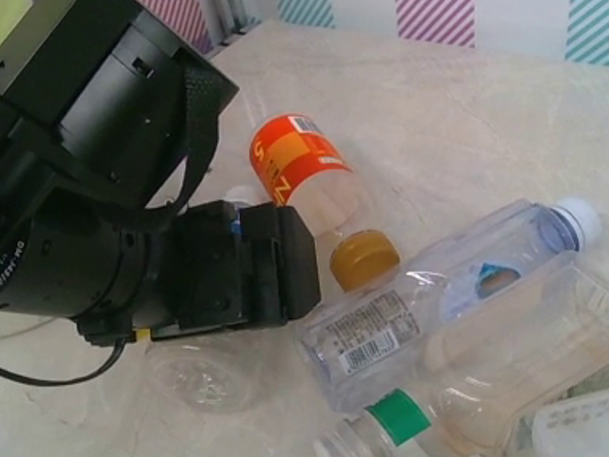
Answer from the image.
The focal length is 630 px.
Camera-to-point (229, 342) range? Around 15.6 in.
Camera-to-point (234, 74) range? Around 26.8 in.
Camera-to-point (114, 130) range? Around 7.9 in.
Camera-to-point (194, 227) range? Around 11.6 in.
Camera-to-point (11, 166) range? Around 7.5 in.
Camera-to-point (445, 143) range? Around 20.0 in.
